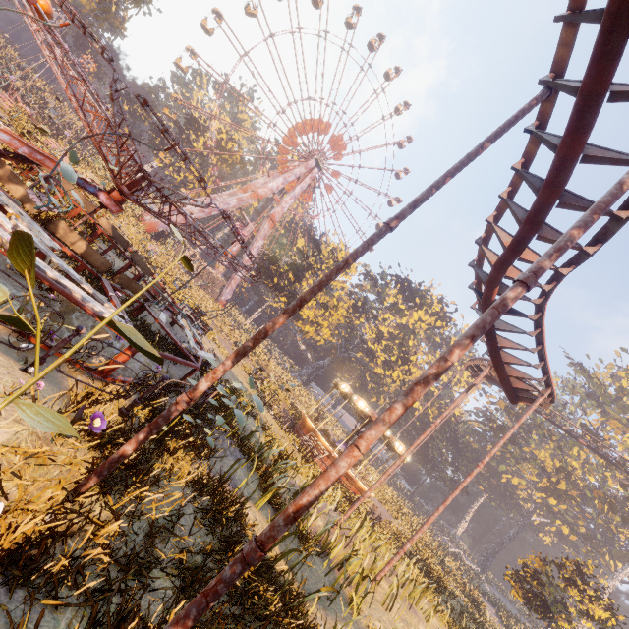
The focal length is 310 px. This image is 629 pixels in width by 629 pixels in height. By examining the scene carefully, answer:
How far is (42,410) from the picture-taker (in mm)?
1362

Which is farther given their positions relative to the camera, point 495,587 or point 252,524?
point 495,587

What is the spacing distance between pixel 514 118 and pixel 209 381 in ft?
21.5

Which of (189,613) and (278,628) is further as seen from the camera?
(278,628)

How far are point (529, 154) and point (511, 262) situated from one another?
7.73ft

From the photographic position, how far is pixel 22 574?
9.86ft

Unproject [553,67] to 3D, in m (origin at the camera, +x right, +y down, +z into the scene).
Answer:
(4.22, -4.36, 5.55)

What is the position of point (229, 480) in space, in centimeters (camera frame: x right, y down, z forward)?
(-204, 397, 754)

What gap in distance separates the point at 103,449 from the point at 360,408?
60.9 feet

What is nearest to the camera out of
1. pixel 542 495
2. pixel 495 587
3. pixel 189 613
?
pixel 189 613

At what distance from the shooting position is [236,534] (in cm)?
594

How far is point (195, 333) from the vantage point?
13.0m

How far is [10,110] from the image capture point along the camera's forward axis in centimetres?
2194

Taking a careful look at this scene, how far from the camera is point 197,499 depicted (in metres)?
6.15

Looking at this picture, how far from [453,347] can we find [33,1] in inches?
384

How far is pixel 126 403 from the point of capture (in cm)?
693

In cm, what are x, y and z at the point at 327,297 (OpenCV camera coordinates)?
(188, -244, 4456)

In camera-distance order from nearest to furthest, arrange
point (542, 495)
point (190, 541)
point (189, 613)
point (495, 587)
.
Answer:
point (189, 613) → point (190, 541) → point (542, 495) → point (495, 587)

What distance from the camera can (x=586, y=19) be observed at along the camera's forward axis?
4.54 metres

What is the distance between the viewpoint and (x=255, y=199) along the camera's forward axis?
45656 mm

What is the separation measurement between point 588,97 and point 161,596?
9.26 meters

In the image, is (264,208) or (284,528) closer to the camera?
(284,528)

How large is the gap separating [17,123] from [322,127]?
1570 inches
